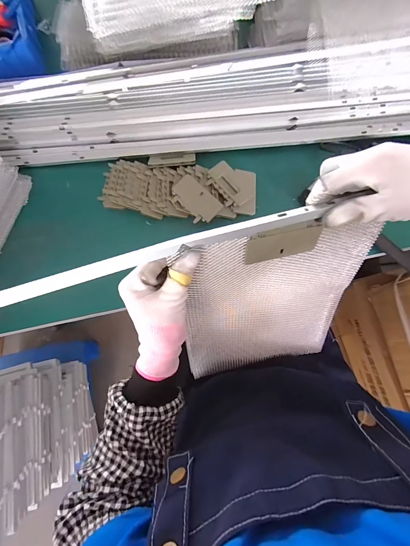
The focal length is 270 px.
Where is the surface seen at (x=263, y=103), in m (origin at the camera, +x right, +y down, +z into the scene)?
(0.109, -0.315, 0.504)

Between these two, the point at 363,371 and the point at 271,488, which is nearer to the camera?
the point at 271,488

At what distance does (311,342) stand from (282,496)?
33.8 centimetres

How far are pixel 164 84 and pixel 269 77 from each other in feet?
0.611

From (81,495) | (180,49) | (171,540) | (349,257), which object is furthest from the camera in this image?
(180,49)

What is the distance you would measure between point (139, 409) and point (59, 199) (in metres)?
0.425

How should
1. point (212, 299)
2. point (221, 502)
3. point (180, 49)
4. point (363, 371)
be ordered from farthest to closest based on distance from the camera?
point (363, 371), point (180, 49), point (212, 299), point (221, 502)

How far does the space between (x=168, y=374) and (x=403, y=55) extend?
636mm

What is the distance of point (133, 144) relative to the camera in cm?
51.0

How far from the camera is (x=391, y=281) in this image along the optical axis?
624 mm

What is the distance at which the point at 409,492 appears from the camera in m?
0.193

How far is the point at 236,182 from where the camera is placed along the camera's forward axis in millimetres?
486

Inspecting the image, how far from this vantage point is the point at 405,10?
1.438 ft

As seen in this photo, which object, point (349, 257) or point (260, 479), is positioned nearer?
point (260, 479)

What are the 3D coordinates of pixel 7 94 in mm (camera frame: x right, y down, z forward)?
(-340, -308, 468)

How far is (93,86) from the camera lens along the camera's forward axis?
18.38 inches

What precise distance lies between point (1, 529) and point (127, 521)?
0.428 m

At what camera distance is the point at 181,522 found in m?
0.202

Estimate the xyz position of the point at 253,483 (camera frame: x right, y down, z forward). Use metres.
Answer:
(0.038, 0.168, 0.216)

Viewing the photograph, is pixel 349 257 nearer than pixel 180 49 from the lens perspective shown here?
Yes

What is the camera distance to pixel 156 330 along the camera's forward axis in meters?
0.282

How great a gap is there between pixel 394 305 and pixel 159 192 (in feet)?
1.868

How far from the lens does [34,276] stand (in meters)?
0.535
